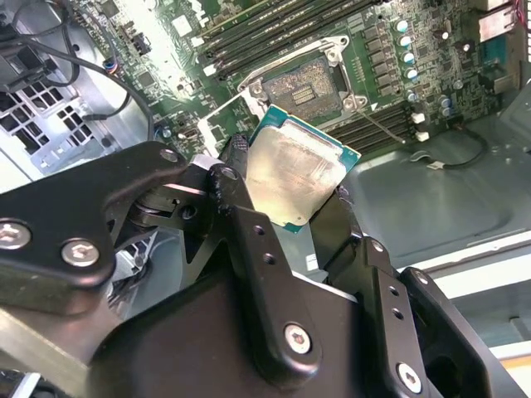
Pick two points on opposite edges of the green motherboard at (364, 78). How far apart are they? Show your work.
True size: about 32.8 cm
Edges: (122, 78), (513, 78)
Apparent size = 513 - 122 = 391 px
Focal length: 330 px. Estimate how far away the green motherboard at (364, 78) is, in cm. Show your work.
Distance = focal length * true size / apparent size = 330 * 32.8 / 391 = 27.7 cm
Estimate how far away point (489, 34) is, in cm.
24.0
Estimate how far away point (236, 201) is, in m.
0.10
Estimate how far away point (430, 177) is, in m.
0.28
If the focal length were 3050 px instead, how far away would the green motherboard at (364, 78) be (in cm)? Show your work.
Distance = focal length * true size / apparent size = 3050 * 32.8 / 391 = 255.9 cm
